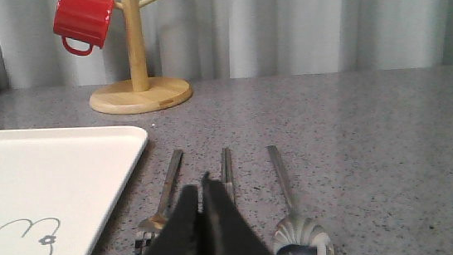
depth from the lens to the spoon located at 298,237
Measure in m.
approximately 0.260 m
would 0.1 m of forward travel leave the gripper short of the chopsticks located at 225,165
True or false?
true
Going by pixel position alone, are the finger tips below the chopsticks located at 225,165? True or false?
true
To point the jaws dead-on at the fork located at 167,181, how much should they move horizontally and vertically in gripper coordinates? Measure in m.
left 0.030 m, then down 0.120 m
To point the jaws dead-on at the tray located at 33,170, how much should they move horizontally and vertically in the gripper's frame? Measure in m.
left 0.162 m, then down 0.132 m
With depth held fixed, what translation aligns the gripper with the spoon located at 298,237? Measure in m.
right 0.061 m, then down 0.100 m
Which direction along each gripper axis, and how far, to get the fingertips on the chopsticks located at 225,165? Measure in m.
right 0.023 m, then down 0.118 m, then forward 0.238 m
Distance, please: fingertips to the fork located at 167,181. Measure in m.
approximately 0.246 m
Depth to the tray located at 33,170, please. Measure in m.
approximately 0.399 m
